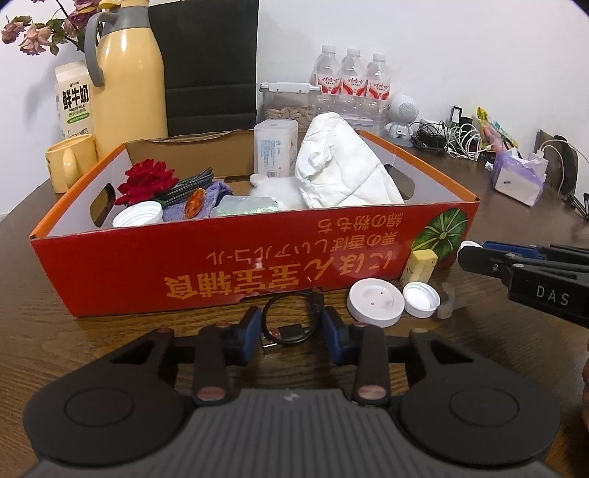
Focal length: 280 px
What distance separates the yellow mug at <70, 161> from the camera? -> 29 cm.
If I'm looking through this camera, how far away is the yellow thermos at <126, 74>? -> Close to 30 cm.
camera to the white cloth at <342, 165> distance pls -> Estimated at 22 cm.
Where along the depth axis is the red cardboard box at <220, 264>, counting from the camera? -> Its depth is about 15 cm.
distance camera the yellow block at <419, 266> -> About 19 cm.
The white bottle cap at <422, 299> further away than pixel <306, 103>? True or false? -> false
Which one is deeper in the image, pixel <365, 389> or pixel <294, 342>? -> The farther one is pixel <294, 342>.
